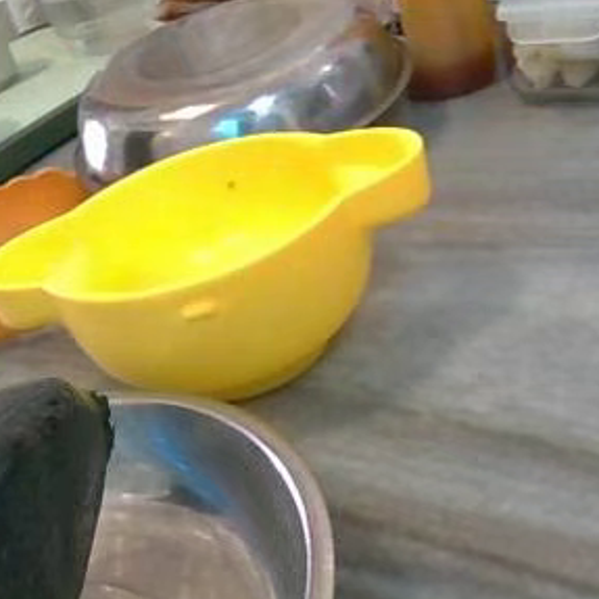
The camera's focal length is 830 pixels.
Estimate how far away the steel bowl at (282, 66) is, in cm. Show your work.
Actual size ≈ 15.7 cm
Edges: (79, 114), (398, 39)
Apparent size = √((398 - 79)² + (114 - 39)²) = 328 px
Depth = focal length × actual size / apparent size = 830 × 15.7 / 328 = 39.7 cm
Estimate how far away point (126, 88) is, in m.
0.40
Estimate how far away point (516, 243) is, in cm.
30.4
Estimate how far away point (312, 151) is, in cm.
25.6
